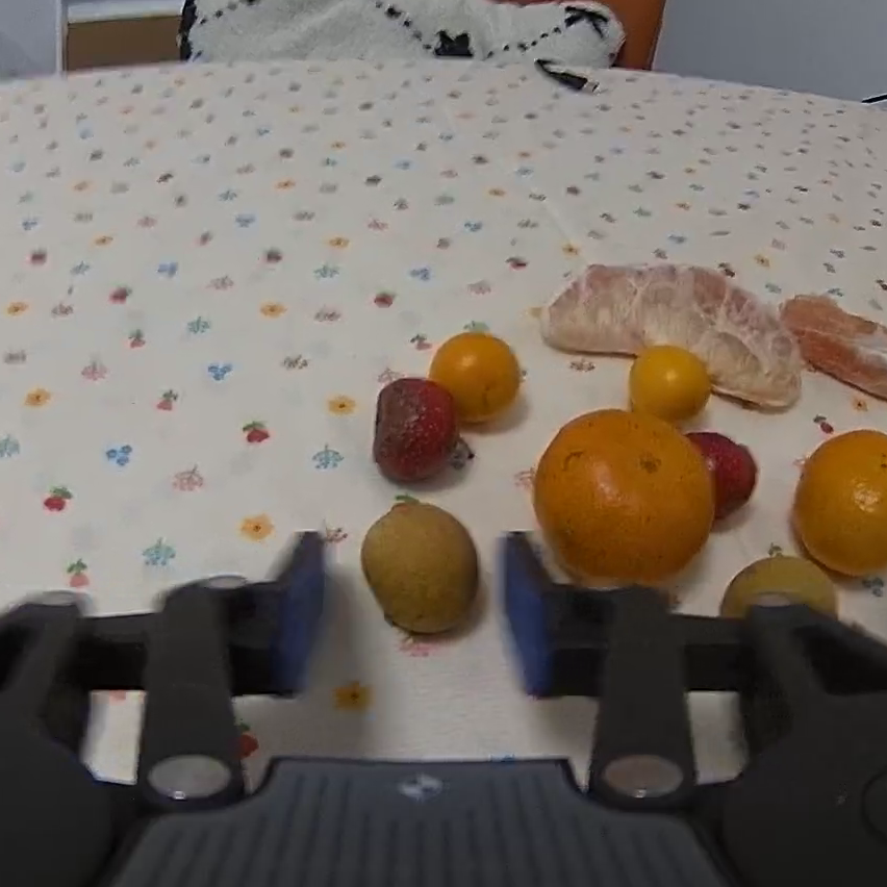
**If the larger orange at column 625, row 496 were slid straight toward the dark red fruit at column 416, row 434, would it move right or left across the image?**
Left.

**Which way would a fan aimed from the larger orange at column 625, row 496 at the dark red fruit at column 416, row 434 push the air, left or right as seen by the camera?**
Left.

